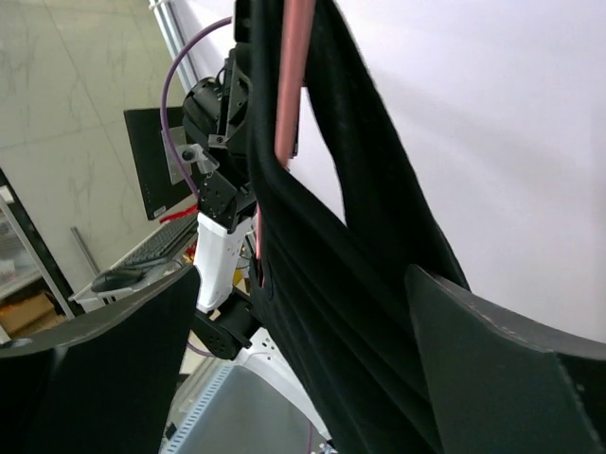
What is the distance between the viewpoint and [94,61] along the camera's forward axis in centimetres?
273.0

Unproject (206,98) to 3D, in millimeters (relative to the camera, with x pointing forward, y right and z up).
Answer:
(392, -104, 142)

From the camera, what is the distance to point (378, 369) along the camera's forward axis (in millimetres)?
158

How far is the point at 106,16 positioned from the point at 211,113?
324.7 cm

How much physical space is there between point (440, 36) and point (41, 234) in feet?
8.496

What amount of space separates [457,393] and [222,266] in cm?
43.7

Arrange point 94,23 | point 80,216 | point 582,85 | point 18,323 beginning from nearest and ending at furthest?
point 582,85 → point 18,323 → point 80,216 → point 94,23

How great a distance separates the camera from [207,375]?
39.85 inches

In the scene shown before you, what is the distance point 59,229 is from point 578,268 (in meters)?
2.746

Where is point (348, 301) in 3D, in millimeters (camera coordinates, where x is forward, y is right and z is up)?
(153, 19, -29)

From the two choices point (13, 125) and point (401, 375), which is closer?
point (401, 375)

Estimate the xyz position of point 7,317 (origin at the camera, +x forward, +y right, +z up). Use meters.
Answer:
(2.202, -1.788, -0.515)

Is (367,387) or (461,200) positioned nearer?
(367,387)

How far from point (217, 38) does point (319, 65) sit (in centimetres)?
68.2

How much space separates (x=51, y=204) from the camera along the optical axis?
2389 millimetres

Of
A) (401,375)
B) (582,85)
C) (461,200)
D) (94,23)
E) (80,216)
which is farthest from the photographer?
(94,23)

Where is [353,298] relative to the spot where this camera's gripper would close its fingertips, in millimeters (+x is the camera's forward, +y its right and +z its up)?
(3, 22, -10)

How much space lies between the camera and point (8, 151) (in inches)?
87.20

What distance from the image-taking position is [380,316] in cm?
15.3

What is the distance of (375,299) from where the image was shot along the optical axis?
151mm

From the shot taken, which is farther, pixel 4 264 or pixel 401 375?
pixel 4 264

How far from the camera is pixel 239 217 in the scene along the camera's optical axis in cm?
46.1

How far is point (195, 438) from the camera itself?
818 millimetres

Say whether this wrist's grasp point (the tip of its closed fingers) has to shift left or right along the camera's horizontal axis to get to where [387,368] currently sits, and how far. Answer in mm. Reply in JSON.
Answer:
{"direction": "right", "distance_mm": 37}

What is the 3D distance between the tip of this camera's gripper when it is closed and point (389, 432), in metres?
0.085

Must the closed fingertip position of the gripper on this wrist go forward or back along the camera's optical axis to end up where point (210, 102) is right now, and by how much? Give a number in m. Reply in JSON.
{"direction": "forward", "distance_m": 0.242}

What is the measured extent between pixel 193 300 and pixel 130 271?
731 mm
